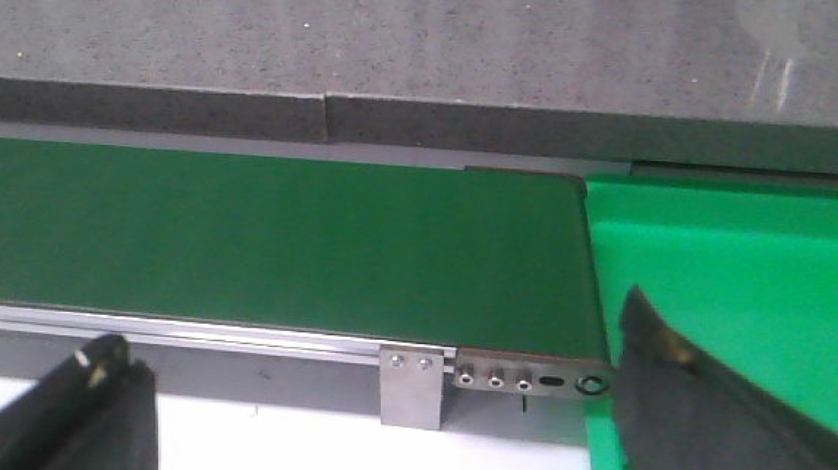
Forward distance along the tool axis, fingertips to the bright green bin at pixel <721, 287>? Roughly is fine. Roughly 13 inches.
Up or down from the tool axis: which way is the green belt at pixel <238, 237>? Move down.
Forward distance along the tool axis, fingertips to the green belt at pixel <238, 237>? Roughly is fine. Roughly 12 inches.
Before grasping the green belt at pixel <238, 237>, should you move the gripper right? No.
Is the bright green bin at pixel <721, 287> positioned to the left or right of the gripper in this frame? Right for the bright green bin at pixel <721, 287>.
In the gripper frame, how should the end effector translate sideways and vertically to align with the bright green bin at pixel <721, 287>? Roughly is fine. Go 9 inches right and 7 inches down.
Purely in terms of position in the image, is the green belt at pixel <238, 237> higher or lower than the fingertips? In the image, the green belt at pixel <238, 237> appears higher than the fingertips.
